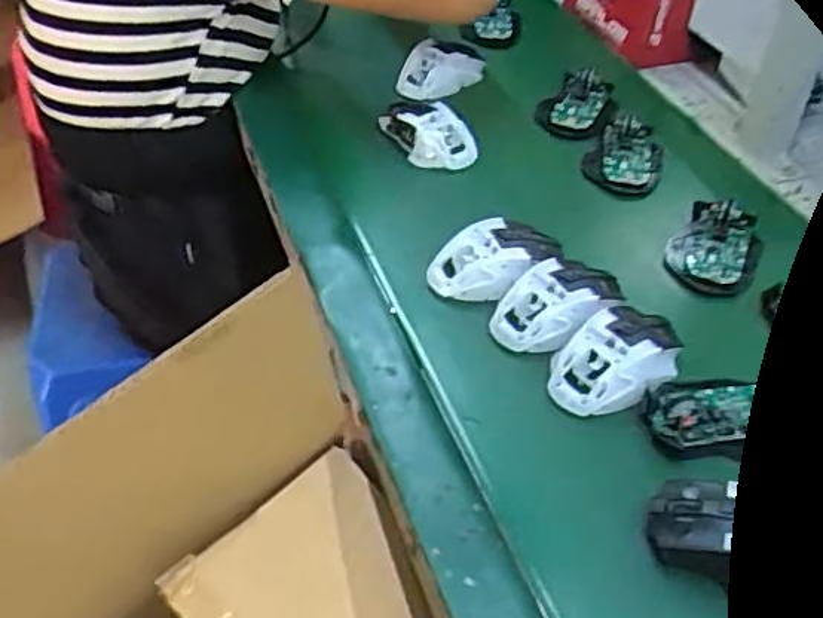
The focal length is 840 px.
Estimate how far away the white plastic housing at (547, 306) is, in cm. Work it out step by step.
Edges: (499, 345), (598, 269)
Actual size ≈ 9.7 cm
Size in the image = √((598 − 499)² + (345 − 269)²) = 125 px
Depth = focal length × actual size ÷ size in the image = 840 × 9.7 ÷ 125 = 65.2 cm
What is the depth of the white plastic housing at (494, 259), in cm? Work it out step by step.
Edges: (438, 296), (533, 228)
Actual size ≈ 9.6 cm
Size in the image = √((533 − 438)² + (296 − 228)²) = 117 px
Depth = focal length × actual size ÷ size in the image = 840 × 9.6 ÷ 117 = 68.9 cm
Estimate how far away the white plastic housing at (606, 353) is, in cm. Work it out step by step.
Edges: (550, 400), (667, 320)
Actual size ≈ 10.4 cm
Size in the image = √((667 − 550)² + (400 − 320)²) = 142 px
Depth = focal length × actual size ÷ size in the image = 840 × 10.4 ÷ 142 = 61.5 cm
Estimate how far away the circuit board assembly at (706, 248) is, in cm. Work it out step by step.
Edges: (664, 249), (761, 249)
Actual size ≈ 8.3 cm
Size in the image = 761 − 664 = 97 px
Depth = focal length × actual size ÷ size in the image = 840 × 8.3 ÷ 97 = 71.9 cm
